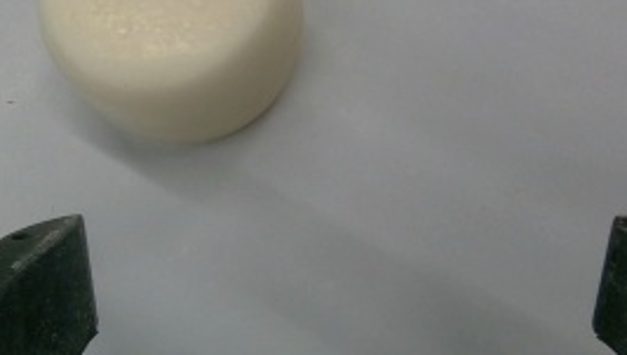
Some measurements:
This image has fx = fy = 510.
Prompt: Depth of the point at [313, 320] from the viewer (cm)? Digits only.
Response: 13.0

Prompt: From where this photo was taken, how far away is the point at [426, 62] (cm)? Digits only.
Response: 15.2

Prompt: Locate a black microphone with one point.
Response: Can't see any black microphone

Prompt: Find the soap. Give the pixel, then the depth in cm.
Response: [170, 27], 11.9 centimetres

